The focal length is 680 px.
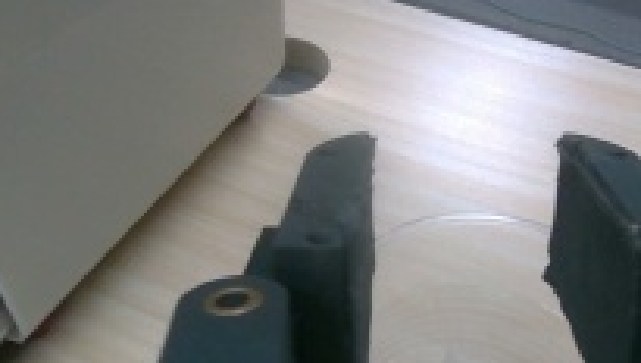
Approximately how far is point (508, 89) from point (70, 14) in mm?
220

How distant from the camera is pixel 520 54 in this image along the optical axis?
0.35 metres

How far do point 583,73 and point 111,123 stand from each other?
24.4 cm

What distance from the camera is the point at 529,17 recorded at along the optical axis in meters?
1.53

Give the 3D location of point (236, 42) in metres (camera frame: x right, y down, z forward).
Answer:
(-0.031, -0.053, 0.260)

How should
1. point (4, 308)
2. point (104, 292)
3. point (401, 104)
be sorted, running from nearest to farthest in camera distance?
point (4, 308) → point (104, 292) → point (401, 104)

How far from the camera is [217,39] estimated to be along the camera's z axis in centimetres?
24.7

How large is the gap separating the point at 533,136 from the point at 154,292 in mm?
177

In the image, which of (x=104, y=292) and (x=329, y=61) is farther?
(x=329, y=61)

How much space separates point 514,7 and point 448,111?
135.2cm

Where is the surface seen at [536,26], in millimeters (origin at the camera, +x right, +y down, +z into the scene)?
(496, -355, 1497)

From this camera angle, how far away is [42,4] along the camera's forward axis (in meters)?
0.17

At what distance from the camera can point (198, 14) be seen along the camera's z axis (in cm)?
23.0

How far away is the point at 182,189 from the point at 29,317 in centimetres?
8.5

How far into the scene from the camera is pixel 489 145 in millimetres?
302

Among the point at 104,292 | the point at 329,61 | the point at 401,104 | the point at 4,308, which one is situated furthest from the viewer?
the point at 329,61

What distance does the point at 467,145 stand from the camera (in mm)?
301

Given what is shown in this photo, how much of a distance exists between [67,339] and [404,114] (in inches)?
6.58

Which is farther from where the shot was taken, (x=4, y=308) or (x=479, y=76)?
(x=479, y=76)

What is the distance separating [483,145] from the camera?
0.989 feet

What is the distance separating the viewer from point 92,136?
0.672ft

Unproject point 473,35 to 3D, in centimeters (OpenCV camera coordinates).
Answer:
(8.5, -8.0, 36.4)
